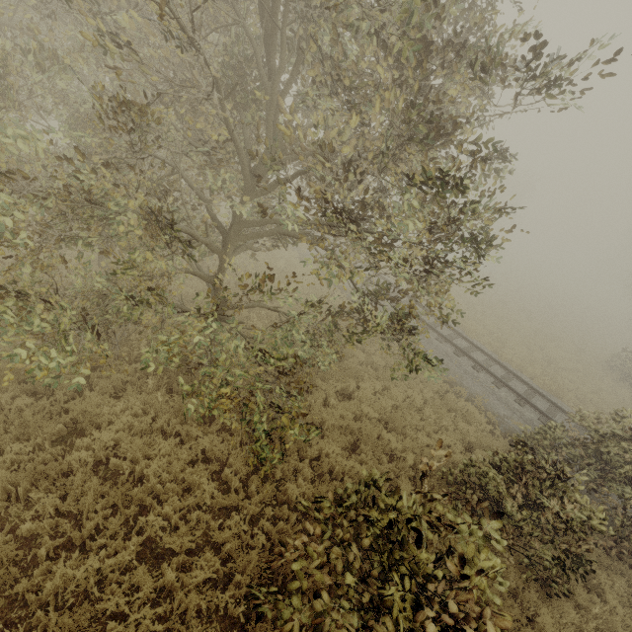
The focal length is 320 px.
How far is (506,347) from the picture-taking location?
60.6 ft

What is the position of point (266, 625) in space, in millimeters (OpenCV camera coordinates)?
(-753, 4673, 4770)

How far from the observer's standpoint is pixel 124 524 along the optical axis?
559 centimetres

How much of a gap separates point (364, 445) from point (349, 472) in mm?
1187

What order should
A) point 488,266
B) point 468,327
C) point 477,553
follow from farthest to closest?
point 488,266 > point 468,327 > point 477,553

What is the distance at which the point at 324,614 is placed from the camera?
341cm

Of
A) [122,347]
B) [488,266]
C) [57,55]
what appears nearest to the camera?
[57,55]

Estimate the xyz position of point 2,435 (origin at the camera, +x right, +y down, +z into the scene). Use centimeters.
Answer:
(-571, 219, 576)

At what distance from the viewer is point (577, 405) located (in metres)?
15.9

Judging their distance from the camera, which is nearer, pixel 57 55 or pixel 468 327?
pixel 57 55

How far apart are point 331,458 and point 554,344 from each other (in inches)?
821

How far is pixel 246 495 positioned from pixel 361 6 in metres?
8.11

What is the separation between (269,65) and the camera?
5.85 metres

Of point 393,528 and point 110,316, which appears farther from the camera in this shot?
point 110,316

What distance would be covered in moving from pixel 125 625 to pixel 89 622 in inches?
17.9

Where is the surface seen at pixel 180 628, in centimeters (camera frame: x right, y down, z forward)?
(-203, 468, 473)

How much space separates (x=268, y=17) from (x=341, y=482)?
31.1ft

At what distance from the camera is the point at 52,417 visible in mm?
6652

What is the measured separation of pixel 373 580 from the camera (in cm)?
392

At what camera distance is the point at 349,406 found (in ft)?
31.8

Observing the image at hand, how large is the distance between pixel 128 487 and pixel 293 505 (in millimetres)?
3182
